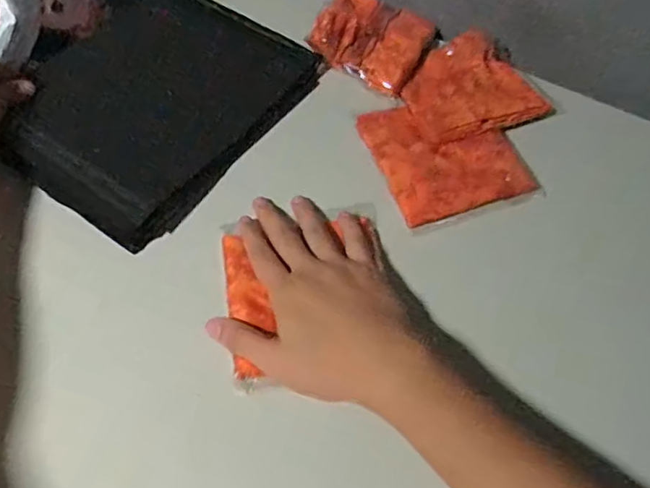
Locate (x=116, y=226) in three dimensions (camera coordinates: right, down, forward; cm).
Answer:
(-16.5, -1.4, 45.7)

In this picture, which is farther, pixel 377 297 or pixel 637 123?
pixel 637 123

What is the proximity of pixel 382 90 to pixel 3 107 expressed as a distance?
338 millimetres

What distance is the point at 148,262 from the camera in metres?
0.447

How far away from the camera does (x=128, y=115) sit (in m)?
0.504

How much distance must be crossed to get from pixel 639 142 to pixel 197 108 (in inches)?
16.27

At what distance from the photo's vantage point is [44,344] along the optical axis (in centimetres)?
39.8

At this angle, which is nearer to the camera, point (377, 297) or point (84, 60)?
point (377, 297)

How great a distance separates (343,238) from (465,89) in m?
0.203

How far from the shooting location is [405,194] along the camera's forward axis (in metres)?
0.476

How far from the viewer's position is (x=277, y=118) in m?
0.534

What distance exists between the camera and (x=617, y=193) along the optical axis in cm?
52.2

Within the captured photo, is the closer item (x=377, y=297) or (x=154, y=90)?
(x=377, y=297)

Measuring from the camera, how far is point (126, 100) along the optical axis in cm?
51.1

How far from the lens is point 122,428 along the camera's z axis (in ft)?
1.244

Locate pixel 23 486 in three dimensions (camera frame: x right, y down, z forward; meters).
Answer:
(-0.183, 0.147, 0.353)

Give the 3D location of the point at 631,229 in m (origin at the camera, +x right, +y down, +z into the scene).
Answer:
(0.265, -0.013, 0.494)

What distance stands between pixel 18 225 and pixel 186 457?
23.6 cm

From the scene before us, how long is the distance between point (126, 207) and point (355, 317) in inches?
8.59

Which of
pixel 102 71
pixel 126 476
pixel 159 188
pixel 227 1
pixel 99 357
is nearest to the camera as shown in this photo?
pixel 126 476

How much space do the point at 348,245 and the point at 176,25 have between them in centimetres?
28.2

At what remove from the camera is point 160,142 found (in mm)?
490

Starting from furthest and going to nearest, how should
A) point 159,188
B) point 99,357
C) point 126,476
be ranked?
point 159,188 → point 99,357 → point 126,476
